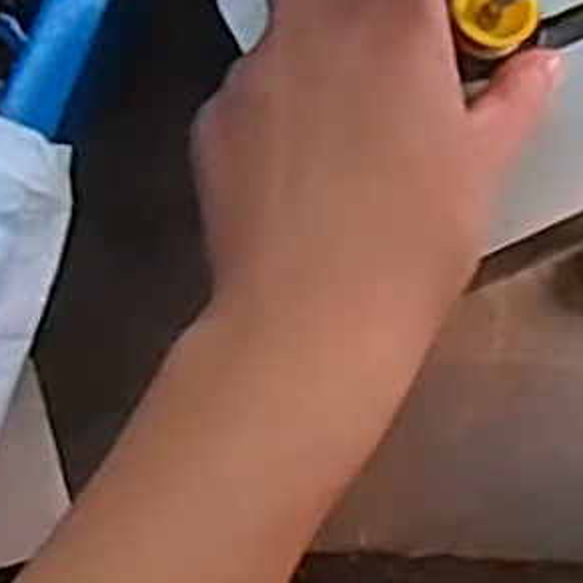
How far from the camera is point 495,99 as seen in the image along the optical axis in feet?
1.218

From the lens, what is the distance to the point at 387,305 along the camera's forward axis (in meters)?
0.316

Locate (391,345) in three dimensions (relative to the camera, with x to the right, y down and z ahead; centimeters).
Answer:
(2.3, 1.2, 31.4)

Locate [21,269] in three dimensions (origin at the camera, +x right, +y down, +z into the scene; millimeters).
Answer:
(-65, -5, 315)

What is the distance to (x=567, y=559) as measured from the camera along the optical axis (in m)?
0.444

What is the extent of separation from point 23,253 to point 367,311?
3.26 inches

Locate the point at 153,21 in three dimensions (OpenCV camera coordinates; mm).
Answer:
(-47, -92, 447)

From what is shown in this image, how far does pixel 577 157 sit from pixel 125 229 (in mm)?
149

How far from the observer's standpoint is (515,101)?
0.373 m

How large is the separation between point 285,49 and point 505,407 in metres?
0.166

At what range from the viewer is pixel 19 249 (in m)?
0.314

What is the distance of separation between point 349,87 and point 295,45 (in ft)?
0.078

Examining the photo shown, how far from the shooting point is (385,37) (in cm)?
32.9

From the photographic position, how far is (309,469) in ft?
0.975

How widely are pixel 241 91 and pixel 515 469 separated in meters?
0.172

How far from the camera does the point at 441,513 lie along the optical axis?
1.443 ft

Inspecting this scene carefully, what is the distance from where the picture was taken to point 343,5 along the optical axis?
1.126 ft
